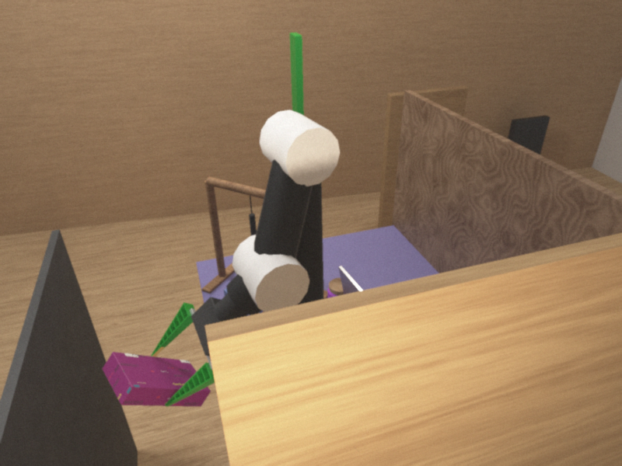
1. Camera-to-box at (150, 380) range in metres?
about 0.81 m
2. Say whether the surface at (294, 99) is located less than 5 m from the camera that shot this.
yes
3. Of the surface at (426, 158) and the surface at (396, 111), which lies nearer to the camera?
the surface at (426, 158)
4. The surface at (413, 332) to the box at (150, 380), how far in metres?
about 0.56 m
5. Find out if the surface at (190, 274) is farther than 5 m from the camera
no
6. Quick one: the surface at (413, 332) or the surface at (204, 380), which is farther out from the camera?
the surface at (204, 380)
